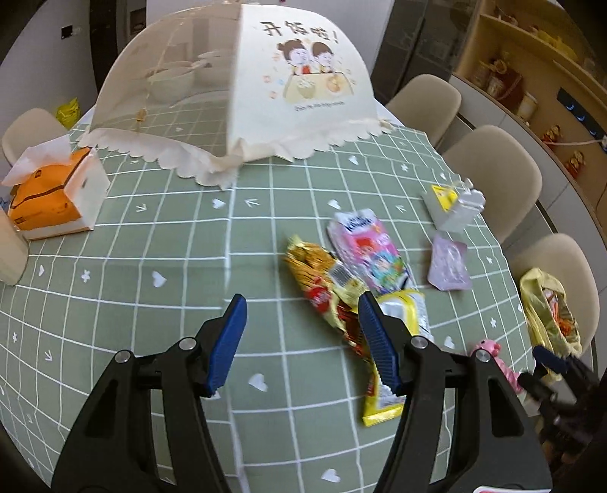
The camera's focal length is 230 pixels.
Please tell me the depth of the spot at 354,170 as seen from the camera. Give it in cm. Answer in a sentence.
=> The distance from the camera to the spot at 354,170 comes out to 33.0 cm.
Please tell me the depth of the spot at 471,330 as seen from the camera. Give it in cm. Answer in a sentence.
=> The distance from the camera to the spot at 471,330 comes out to 20.9 cm.
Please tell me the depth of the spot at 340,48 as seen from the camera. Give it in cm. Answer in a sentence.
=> The distance from the camera to the spot at 340,48 comes out to 32.5 cm.
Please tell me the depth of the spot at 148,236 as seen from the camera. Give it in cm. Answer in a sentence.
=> The distance from the camera to the spot at 148,236 comes out to 21.1 cm.
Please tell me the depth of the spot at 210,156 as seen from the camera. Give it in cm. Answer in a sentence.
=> The distance from the camera to the spot at 210,156 comes out to 26.7 cm.
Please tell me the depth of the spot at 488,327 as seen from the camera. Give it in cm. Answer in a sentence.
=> The distance from the camera to the spot at 488,327 comes out to 21.4 cm.
